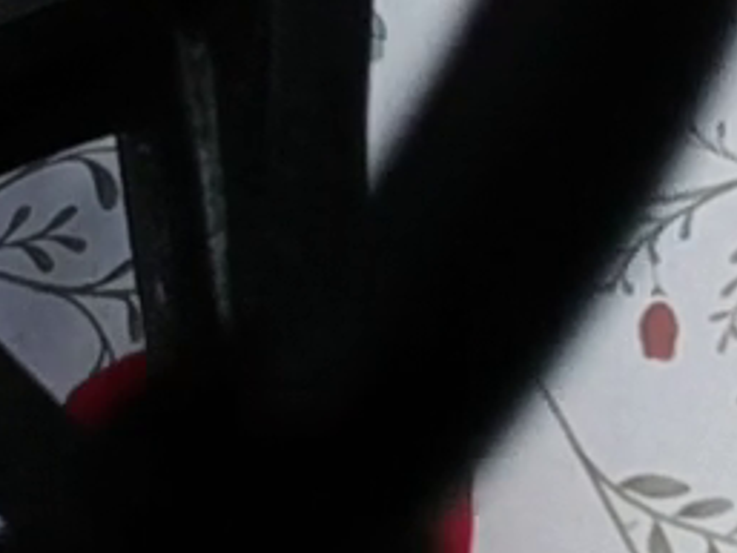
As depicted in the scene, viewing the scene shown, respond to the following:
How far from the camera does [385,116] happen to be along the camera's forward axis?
154mm

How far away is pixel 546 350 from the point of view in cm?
12.9

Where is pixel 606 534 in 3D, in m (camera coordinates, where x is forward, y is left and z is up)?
(0.116, -0.030, -0.032)

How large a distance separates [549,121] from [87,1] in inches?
3.68

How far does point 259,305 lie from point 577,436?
56 mm

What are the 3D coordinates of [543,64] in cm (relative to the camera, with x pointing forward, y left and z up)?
(15.3, -2.8, 3.4)

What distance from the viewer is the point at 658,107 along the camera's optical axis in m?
0.144

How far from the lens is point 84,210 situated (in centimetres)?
15.7

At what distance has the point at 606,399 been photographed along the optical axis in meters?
0.124

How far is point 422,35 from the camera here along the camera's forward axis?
16.1 centimetres

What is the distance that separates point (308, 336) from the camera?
0.086 meters

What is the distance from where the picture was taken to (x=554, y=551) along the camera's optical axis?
0.382 ft

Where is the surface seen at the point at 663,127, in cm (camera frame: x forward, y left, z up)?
(14.3, -4.5, 2.2)

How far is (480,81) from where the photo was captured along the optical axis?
15.3 cm
